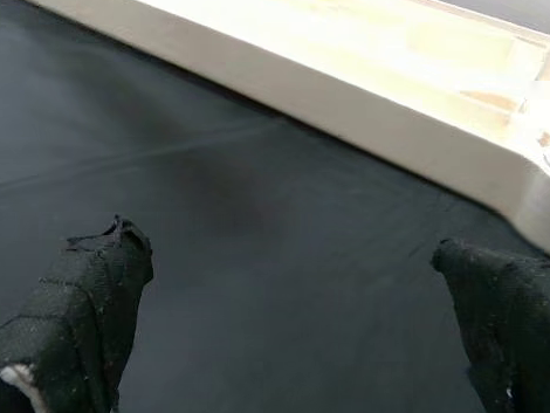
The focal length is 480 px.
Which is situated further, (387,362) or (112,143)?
(112,143)

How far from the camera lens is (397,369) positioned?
16.2 cm

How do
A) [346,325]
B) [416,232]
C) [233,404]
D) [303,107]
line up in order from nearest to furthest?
[233,404] → [346,325] → [416,232] → [303,107]

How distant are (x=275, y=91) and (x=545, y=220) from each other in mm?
173

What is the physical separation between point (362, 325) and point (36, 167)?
163 millimetres

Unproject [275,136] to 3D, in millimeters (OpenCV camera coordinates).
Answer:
(0, -42, 285)

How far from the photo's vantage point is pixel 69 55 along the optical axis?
0.329 metres

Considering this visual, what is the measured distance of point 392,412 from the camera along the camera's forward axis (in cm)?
14.7

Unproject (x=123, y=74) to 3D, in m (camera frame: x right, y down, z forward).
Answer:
(-0.103, -0.090, 0.318)

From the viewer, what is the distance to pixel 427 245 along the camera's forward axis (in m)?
0.220

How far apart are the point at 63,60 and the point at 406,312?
10.99 inches

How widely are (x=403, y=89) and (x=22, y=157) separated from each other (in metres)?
0.211

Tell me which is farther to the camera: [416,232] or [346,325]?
[416,232]

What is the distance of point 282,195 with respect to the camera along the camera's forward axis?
0.234 meters

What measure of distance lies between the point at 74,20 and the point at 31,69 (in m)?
0.104

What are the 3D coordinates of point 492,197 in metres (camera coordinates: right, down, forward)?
(0.116, -0.005, 0.255)

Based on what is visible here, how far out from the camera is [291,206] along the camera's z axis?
9.01 inches

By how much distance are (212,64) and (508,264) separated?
0.919 ft

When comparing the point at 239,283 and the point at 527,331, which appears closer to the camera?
the point at 527,331

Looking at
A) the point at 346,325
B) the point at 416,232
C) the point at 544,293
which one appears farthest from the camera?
the point at 416,232

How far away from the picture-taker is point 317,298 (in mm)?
182

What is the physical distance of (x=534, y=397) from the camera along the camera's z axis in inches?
2.89

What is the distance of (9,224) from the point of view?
187mm
